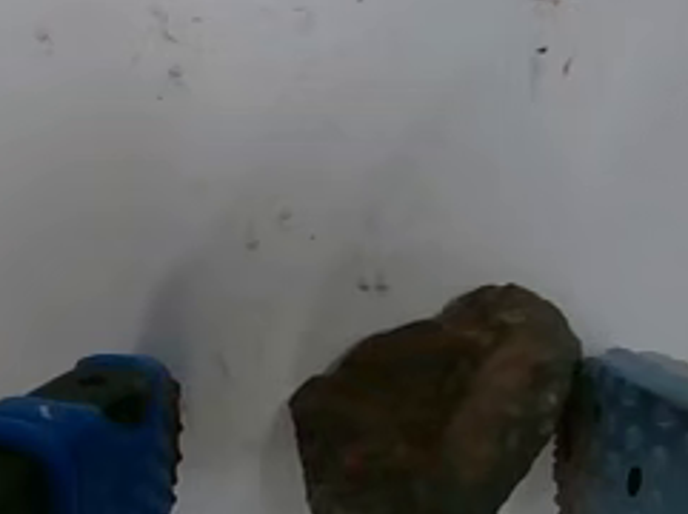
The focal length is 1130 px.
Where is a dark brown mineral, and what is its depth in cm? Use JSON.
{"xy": [421, 432], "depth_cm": 10.7}
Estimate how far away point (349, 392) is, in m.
0.110
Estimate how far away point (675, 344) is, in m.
0.114
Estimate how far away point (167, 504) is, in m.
0.121
